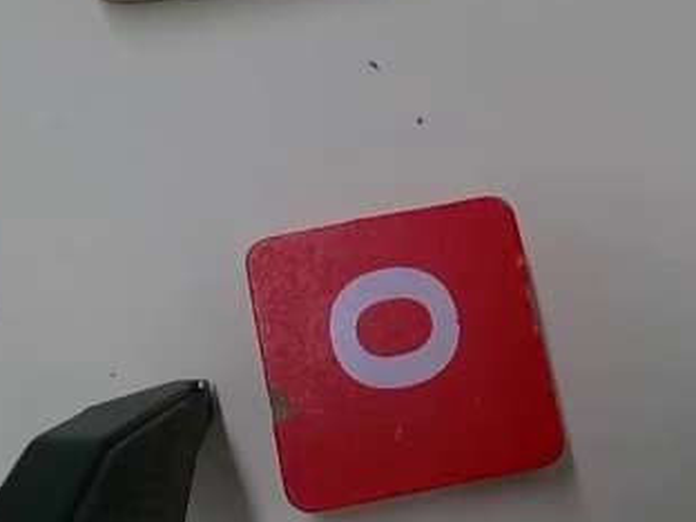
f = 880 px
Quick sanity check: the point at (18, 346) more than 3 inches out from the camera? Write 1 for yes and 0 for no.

1

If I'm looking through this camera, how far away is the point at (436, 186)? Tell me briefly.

Depth: 4.5 inches.

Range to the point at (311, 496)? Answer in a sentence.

It's about 3.8 inches away.

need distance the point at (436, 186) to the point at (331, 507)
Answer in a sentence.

That's roughly 1.7 inches.

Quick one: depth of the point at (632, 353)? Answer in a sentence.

The camera is 4.2 inches from the point at (632, 353).

